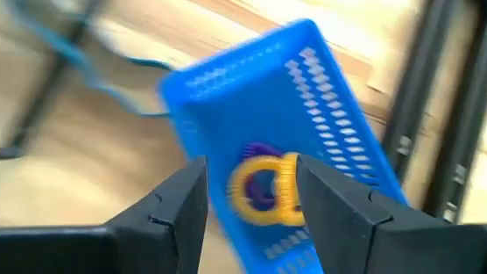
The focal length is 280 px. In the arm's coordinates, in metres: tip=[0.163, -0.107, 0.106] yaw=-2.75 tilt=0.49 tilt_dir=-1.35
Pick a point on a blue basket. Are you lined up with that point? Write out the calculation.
Blue basket: at (266, 94)
Where the gripper would land: (230, 157)
Offset right in the image ≈ 0.030 m
Offset up in the image ≈ 0.051 m
Image right, in the arm's axes = (cos(yaw), sin(yaw)) = (cos(-2.75), sin(-2.75)) = (-0.924, -0.382)
Image up, in the arm's axes = (-sin(yaw), cos(yaw)) = (0.382, -0.924)
Move = offset right × image right + offset up × image up = 0.030 × (-0.924, -0.382) + 0.051 × (0.382, -0.924) = (-0.008, -0.059) m
Goal = tip + move = (0.163, -0.107) + (-0.008, -0.059) = (0.155, -0.166) m
Distance to move = √((-0.008)² + (-0.059)²) = 0.060 m
Lined up (within 0.02 m)? 0.060 ≥ 0.02, so no
